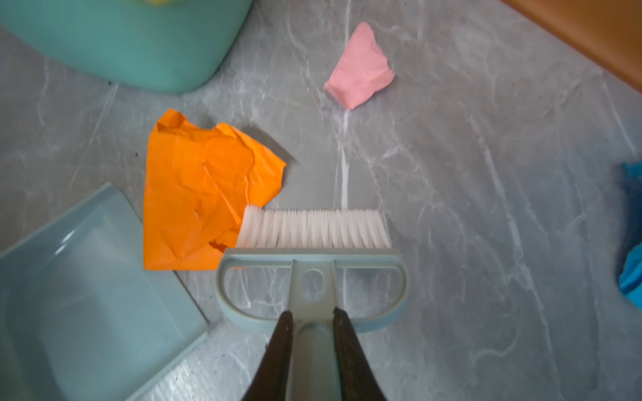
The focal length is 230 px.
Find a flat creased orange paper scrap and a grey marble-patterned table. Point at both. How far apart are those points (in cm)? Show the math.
Flat creased orange paper scrap: pixel (194, 194), depth ~ 16.7 cm
Grey marble-patterned table: pixel (487, 208), depth ~ 17.4 cm
Offset across the image ~ 22.2 cm
Depth offset = 17.4 - 16.7 = 0.7 cm
Total distance = sqrt(offset across the image**2 + depth offset**2) = sqrt(22.2**2 + 0.7**2) = 22.2 cm
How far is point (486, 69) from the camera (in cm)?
20.8
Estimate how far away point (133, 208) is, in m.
0.17
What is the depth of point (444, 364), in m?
0.15
